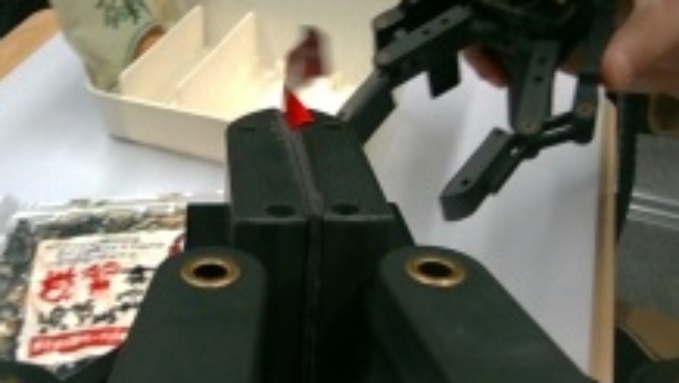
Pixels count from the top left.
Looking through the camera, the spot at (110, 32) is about 499 millimeters away.
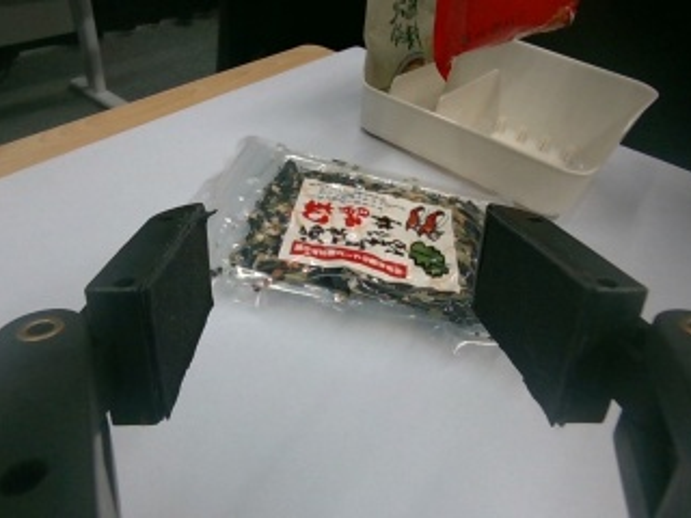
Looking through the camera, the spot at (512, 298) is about 98 millimeters away.
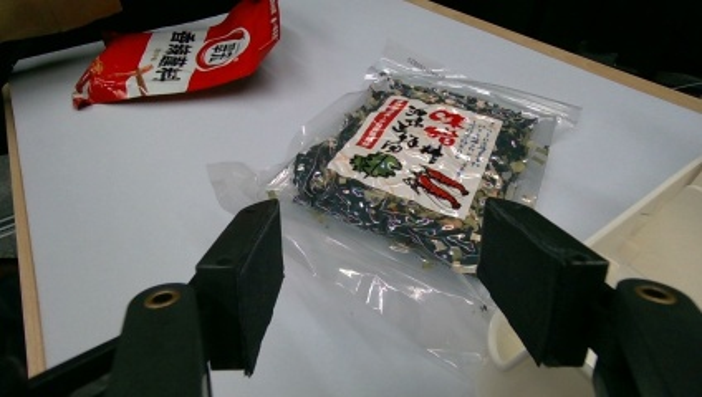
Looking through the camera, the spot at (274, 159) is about 286 millimeters away.
